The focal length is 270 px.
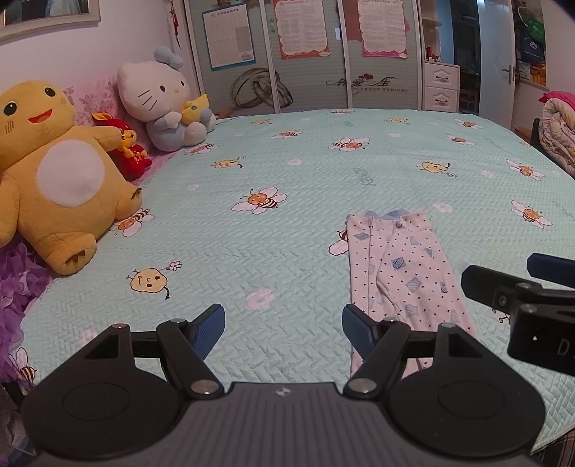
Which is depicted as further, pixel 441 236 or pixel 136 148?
pixel 136 148

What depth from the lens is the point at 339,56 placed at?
6.261ft

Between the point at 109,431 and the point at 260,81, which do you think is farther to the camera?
the point at 260,81

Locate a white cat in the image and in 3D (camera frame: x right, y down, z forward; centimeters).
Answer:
(169, 108), at (-55.5, -66.3, 110.5)

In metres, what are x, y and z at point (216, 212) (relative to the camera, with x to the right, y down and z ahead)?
(-0.175, -0.082, 0.694)

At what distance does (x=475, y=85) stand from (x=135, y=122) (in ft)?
18.408

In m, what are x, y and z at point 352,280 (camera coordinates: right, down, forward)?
(0.124, 0.064, 0.464)

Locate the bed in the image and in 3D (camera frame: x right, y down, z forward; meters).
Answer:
(288, 252), at (0.010, 0.016, 0.542)

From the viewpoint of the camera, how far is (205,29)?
1789 mm

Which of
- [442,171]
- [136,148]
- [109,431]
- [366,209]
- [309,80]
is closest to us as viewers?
[109,431]

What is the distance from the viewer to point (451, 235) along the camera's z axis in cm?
50.8

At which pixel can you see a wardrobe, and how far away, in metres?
(306, 58), 1.960 metres

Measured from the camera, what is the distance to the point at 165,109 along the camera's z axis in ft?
3.578

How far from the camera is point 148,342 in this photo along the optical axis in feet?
0.280

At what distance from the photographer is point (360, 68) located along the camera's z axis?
1935mm

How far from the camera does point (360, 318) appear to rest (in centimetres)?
11.8

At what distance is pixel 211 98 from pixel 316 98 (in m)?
1.005

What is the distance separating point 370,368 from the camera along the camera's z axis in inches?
2.66

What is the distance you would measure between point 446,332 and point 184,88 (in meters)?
1.528

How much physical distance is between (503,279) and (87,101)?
53.97 inches

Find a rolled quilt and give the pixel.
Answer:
[557, 133]
